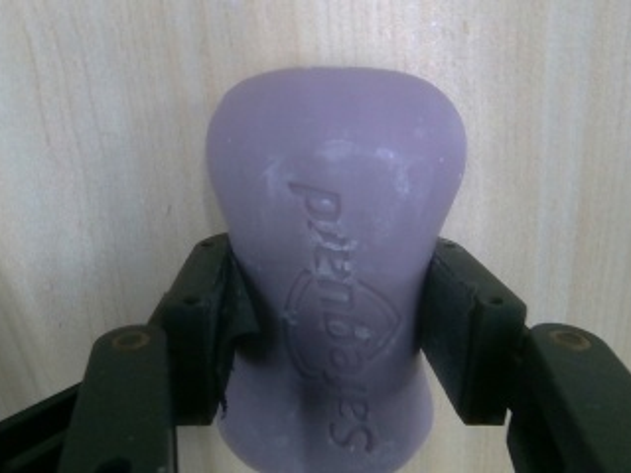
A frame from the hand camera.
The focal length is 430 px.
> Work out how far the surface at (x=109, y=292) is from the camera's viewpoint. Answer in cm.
Approximately 11.3 cm.
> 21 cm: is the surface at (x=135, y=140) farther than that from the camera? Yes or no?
no
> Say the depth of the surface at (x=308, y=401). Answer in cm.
8.2 cm from the camera.
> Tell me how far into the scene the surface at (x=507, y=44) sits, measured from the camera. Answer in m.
Roughly 0.100 m from the viewpoint.
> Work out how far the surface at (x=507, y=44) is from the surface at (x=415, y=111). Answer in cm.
Close to 4.4 cm.
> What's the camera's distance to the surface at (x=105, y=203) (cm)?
Maybe 10.5 cm.
